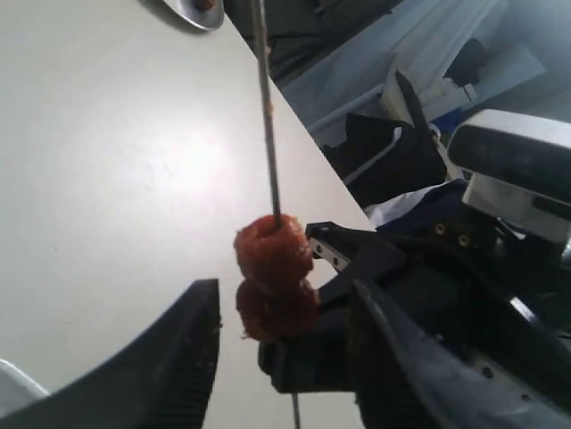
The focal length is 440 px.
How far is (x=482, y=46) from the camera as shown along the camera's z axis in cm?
348.4

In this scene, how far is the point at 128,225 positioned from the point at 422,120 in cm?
166.4

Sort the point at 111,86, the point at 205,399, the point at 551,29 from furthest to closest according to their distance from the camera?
the point at 551,29
the point at 111,86
the point at 205,399

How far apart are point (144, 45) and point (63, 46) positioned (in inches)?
4.53

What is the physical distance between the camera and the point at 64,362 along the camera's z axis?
0.959ft

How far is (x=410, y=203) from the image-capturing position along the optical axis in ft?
4.55

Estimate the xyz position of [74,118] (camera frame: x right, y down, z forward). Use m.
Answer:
(-0.181, -0.066, 0.383)

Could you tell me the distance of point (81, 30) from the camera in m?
0.43

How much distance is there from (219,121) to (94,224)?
0.26 metres

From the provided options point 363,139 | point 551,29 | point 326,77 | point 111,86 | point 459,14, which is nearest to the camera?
point 111,86

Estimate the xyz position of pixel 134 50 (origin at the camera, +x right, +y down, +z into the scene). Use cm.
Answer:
(-16.6, -15.9, 48.9)

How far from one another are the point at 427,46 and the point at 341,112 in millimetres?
559

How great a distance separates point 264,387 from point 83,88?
33.1 centimetres

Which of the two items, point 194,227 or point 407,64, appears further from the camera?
point 407,64

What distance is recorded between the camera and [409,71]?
7.182ft

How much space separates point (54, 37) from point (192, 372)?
0.41 m

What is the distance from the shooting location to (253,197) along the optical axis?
0.56m

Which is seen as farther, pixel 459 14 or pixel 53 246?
pixel 459 14

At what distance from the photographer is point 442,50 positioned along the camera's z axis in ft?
7.01

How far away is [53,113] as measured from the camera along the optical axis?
1.207ft

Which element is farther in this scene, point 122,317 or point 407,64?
point 407,64

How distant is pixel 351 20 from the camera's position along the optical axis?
232.9cm

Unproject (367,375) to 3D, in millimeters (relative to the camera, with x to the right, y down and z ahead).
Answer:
(19, 41, 99)
